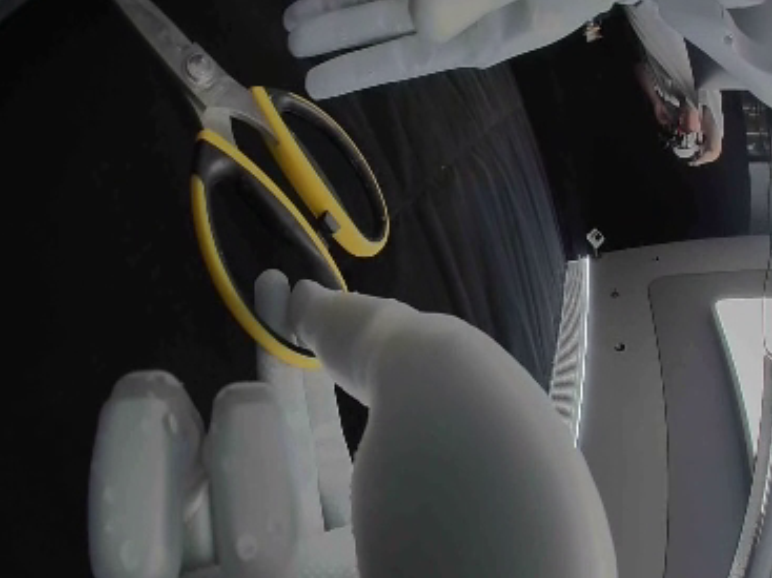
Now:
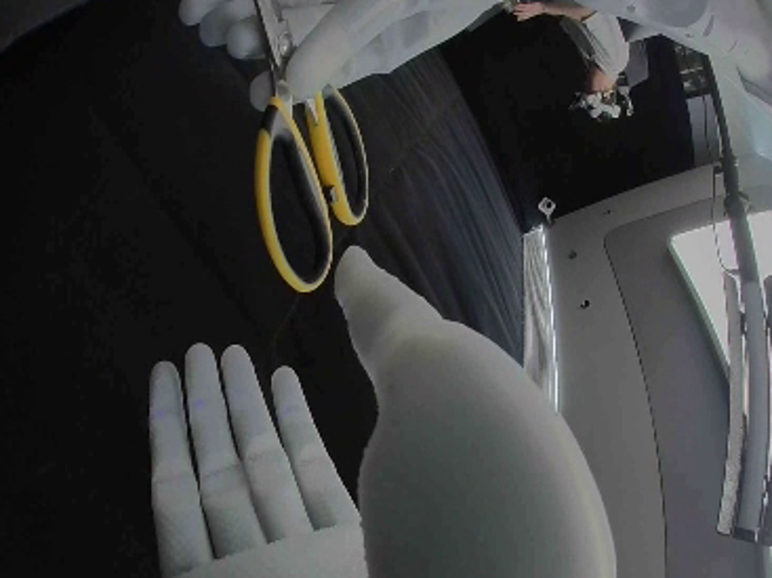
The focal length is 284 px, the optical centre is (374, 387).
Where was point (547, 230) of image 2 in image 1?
[593, 262]
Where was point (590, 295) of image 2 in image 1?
[626, 339]
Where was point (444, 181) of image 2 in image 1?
[495, 191]
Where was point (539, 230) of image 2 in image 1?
[584, 260]
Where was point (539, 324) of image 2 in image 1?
[571, 357]
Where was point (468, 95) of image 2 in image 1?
[530, 108]
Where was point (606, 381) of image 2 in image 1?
[629, 431]
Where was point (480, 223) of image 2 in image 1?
[526, 241]
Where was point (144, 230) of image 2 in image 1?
[183, 184]
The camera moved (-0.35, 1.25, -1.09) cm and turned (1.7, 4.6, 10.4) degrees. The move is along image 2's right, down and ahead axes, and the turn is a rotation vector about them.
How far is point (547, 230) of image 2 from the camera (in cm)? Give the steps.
In image 1: (593, 262)
Lens distortion: too large to triangulate
Depth by eye ≈ 226.9 cm
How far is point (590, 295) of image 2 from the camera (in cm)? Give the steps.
In image 1: (626, 339)
Lens distortion: too large to triangulate
Depth by eye ≈ 163.0 cm
